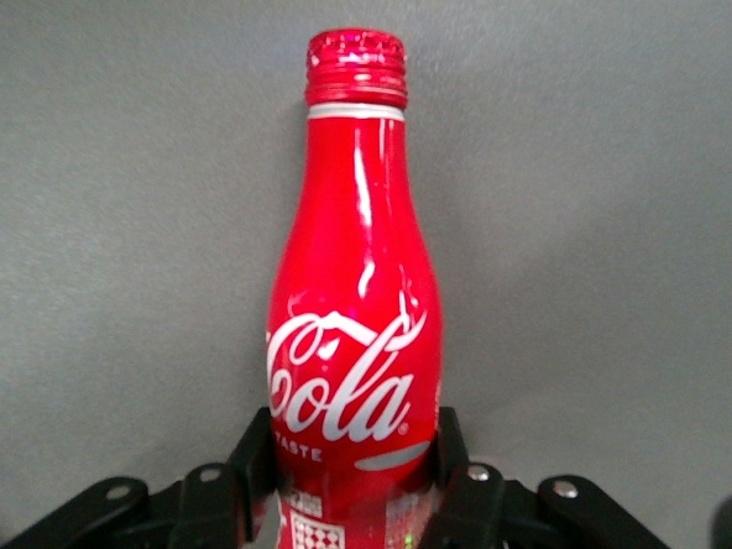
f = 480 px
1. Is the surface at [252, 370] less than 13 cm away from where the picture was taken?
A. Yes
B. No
B
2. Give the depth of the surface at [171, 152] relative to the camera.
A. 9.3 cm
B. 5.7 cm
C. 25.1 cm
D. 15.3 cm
D
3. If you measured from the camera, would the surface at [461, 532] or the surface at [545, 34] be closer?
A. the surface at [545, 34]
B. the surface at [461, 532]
B
